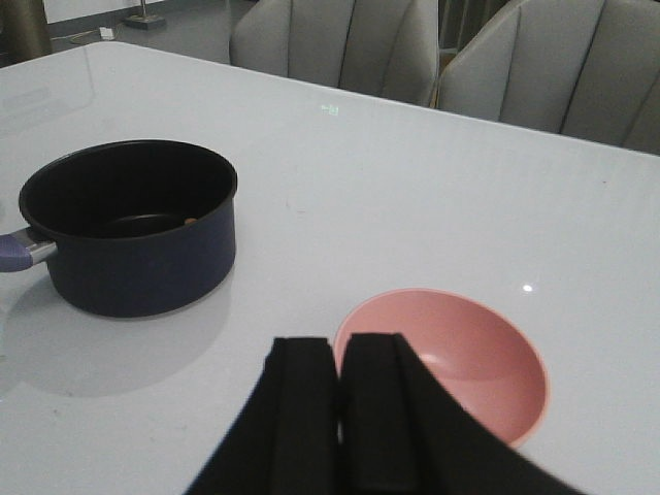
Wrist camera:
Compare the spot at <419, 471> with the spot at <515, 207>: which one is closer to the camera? the spot at <419, 471>
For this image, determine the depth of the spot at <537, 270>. approximately 505 mm
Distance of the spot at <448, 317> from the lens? approximately 377 mm
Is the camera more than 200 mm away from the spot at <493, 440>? no
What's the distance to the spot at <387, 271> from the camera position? approximately 489 mm
